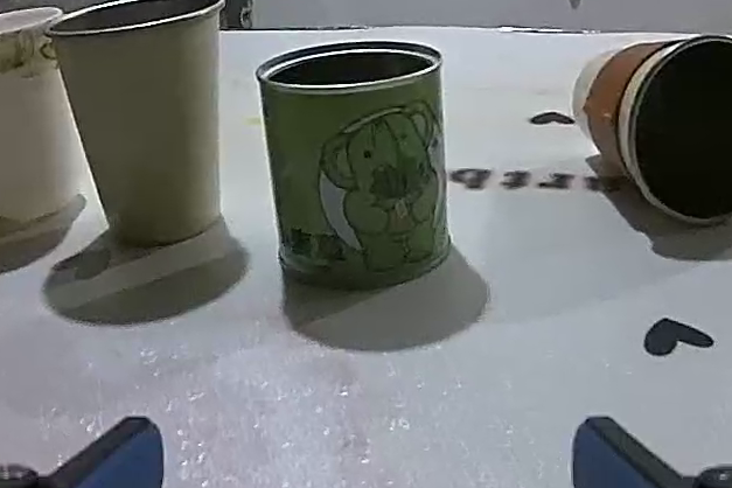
(1) If this photo were printed on thin paper and viewed through the back against a light, would the paper cup at (138, 61) appear to the left or right of the white cup at (2, 67)?
Solution: Left.
(2) Where, left or right, would the white cup at (2, 67) be in a top-bottom flipped copy of the picture?
Solution: Left.
